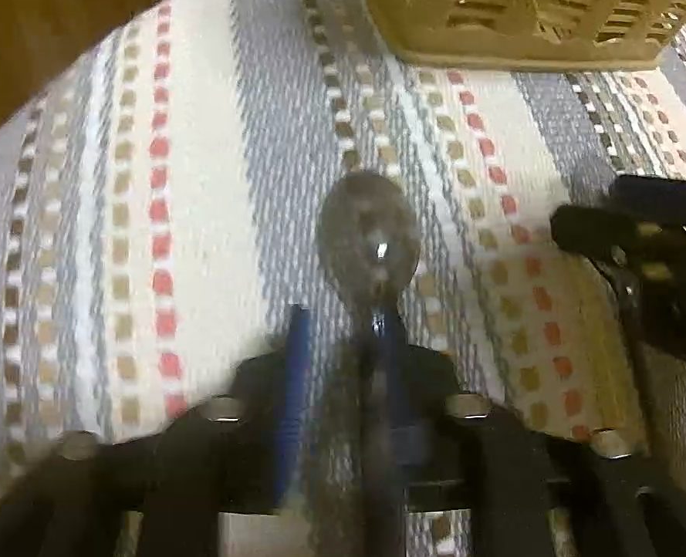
So which is further, pixel (435, 75) or the dark metal spoon seen at (367, 234)? Reply in plain English. -> Of the pair pixel (435, 75) and the dark metal spoon seen at (367, 234), the one farther out is pixel (435, 75).
Farther one, pixel (17, 5) or the striped woven cloth seen at (194, 169)? Reply in plain English. -> Comparing the striped woven cloth seen at (194, 169) and pixel (17, 5), the more distant object is pixel (17, 5).
Please tell me the depth of pixel (75, 69) as seen from the camera. Give it in centimetres. A rough figure will do. Reply in plain English. -> From where the picture was taken, pixel (75, 69) is about 17 centimeters away.
Work out how far pixel (3, 396) is from the camera's viewpoint. Give it in centimetres. A rough figure will do. Reply in plain English. -> The camera is separated from pixel (3, 396) by 12 centimeters.
So how far away from us is pixel (1, 430) in this picture (centimetres)? A rough figure will do. Reply in plain English. -> Pixel (1, 430) appears at a camera distance of 12 centimeters.
What's the range from the camera to pixel (197, 86) (centimetres)? A rough figure will do. Reply in plain English. -> Pixel (197, 86) is at a depth of 17 centimeters.
